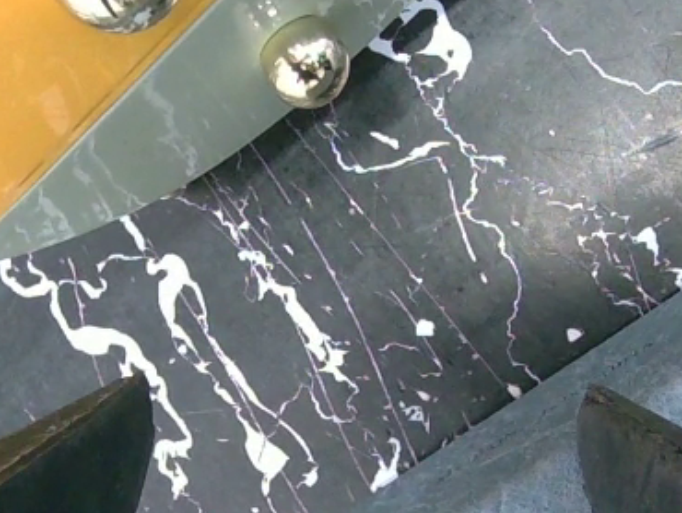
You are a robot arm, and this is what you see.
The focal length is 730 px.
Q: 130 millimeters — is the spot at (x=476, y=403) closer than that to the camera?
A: No
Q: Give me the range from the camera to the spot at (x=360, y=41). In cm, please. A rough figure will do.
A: 22 centimeters
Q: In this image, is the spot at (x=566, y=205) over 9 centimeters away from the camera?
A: Yes
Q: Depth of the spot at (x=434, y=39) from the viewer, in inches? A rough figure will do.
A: 9 inches
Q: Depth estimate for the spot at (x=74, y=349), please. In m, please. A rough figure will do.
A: 0.30 meters
